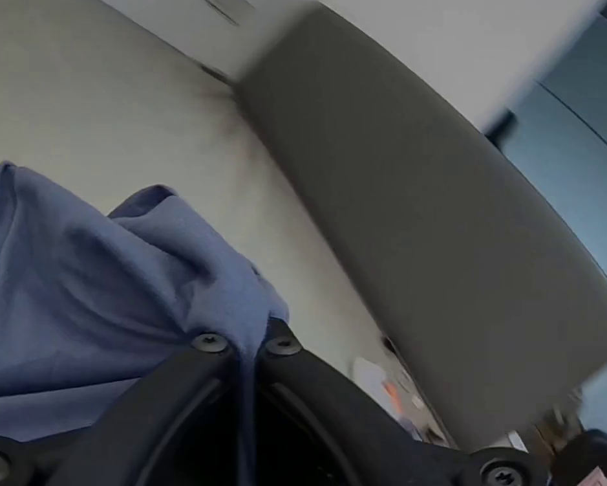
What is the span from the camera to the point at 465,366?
0.78 metres

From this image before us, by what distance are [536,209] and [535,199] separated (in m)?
0.02

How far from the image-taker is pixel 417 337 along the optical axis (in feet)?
2.79

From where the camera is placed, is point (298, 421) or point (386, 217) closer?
point (298, 421)

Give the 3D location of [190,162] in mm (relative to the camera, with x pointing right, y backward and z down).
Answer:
(-223, -690, -155)

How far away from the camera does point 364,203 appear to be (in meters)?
0.97

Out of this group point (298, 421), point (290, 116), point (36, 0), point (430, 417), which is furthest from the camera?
point (290, 116)

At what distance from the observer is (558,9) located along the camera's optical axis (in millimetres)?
771

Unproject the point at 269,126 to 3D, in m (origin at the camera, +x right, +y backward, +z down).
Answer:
(-0.113, -1.188, -0.389)

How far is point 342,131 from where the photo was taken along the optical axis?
1.04 metres

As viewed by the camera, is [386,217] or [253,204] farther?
[386,217]

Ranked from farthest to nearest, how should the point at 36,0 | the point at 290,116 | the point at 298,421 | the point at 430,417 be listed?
the point at 290,116 → the point at 430,417 → the point at 36,0 → the point at 298,421

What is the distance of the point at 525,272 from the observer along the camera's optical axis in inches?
29.06

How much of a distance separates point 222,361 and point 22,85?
0.55 m

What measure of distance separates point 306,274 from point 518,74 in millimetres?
780

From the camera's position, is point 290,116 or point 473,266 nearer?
point 473,266

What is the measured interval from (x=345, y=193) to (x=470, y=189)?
0.34 meters

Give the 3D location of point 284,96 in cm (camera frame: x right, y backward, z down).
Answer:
(-6.0, -117.5, -49.2)

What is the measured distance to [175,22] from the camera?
3.395ft

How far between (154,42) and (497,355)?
1.29m

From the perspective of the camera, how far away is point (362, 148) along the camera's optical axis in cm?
99.6

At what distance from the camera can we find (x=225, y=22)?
1.13m

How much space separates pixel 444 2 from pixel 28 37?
3.838 feet
